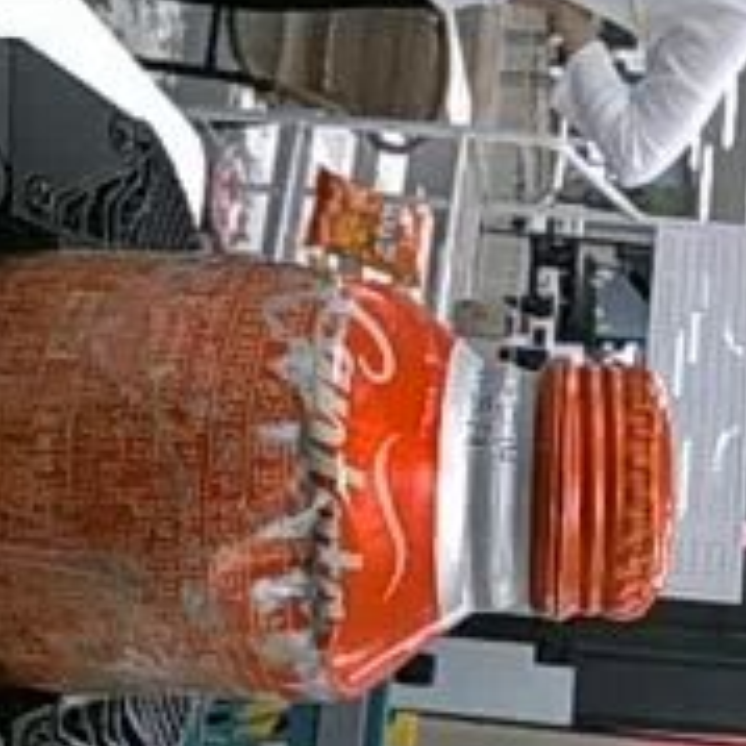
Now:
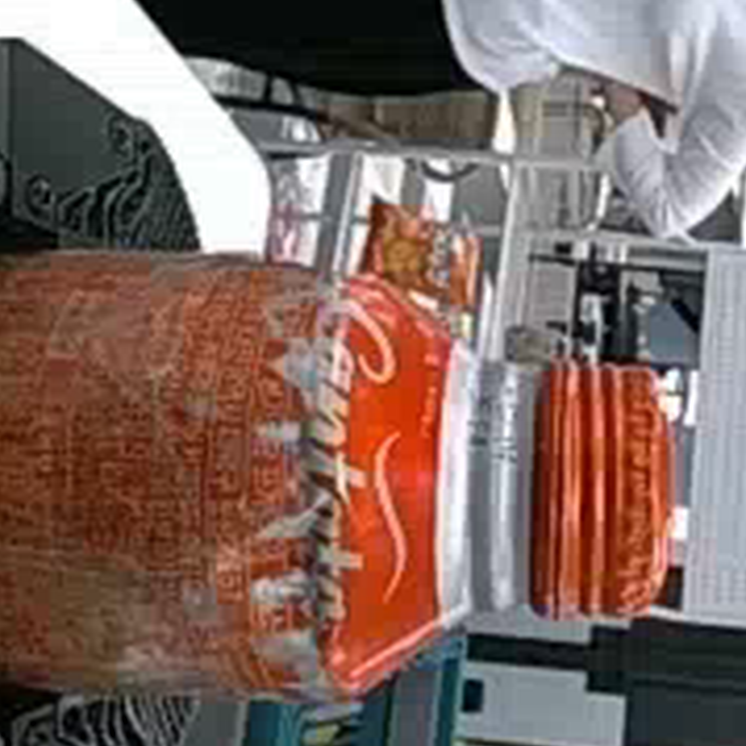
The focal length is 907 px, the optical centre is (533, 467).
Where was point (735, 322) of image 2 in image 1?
[686, 298]
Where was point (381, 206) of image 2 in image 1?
[327, 177]
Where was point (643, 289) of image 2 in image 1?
[601, 262]
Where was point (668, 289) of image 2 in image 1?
[625, 263]
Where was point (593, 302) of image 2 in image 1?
[551, 276]
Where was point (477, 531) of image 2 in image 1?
moved
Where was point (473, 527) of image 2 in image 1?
moved
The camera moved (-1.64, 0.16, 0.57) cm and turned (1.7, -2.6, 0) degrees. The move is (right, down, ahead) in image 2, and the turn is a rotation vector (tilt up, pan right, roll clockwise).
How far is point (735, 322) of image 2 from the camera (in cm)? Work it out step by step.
In image 1: (686, 298)
Lens distortion: small
With the camera's turn undone = (686, 298) rotated by (-1.7, 2.6, 0) degrees = (728, 324)
Parallax in x = 728 − 735 = -7 px, too small to triangulate
Depth ≈ 165.7 cm
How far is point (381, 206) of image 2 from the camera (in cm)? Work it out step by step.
In image 1: (327, 177)
Lens distortion: small
With the camera's turn undone = (327, 177) rotated by (-1.7, 2.6, 0) degrees = (372, 209)
Parallax in x = 372 − 381 = -9 px, too small to triangulate
Depth ≈ 159.7 cm
